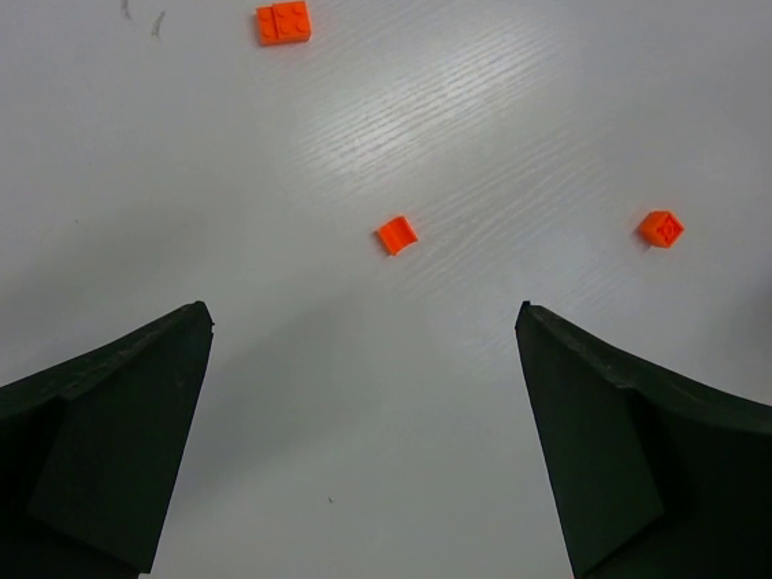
(1) i need the depth for the orange lego near [285, 23]
No need to be exact. Tell me briefly.
Solution: Roughly 25 cm.
(2) i need the depth for the orange brick near [661, 229]
No need to be exact. Tell me briefly.
Solution: Roughly 31 cm.
(3) Do you know how wide the orange brick near [661, 229] is? No need to be exact. Tell me briefly.
Solution: Looks like 2 cm.
(4) Determine whether the orange lego near [285, 23] is narrower than 1.2 cm.
Solution: No.
